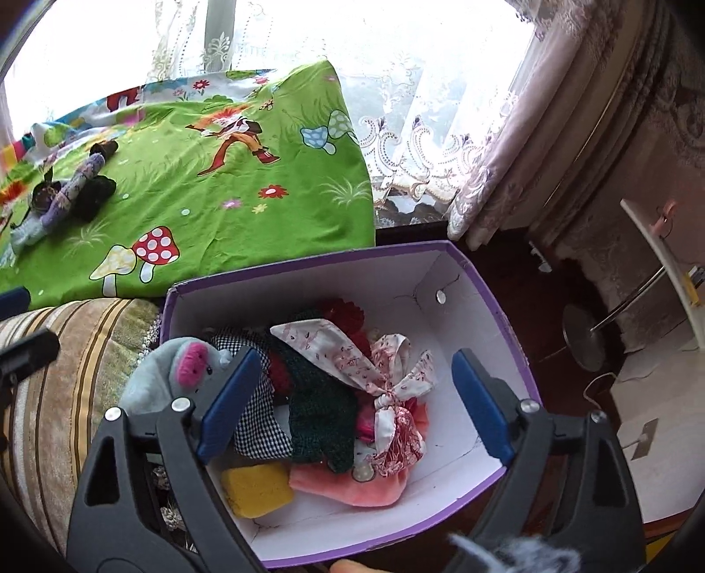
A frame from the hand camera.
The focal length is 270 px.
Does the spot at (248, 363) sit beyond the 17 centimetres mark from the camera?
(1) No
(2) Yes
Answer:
1
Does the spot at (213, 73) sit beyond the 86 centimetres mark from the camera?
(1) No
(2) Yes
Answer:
1
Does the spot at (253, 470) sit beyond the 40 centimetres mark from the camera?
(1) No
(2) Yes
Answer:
1
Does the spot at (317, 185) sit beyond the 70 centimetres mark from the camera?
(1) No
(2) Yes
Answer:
1
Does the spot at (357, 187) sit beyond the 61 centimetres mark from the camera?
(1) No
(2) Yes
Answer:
1
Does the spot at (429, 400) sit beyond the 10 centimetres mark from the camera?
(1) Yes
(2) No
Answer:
1
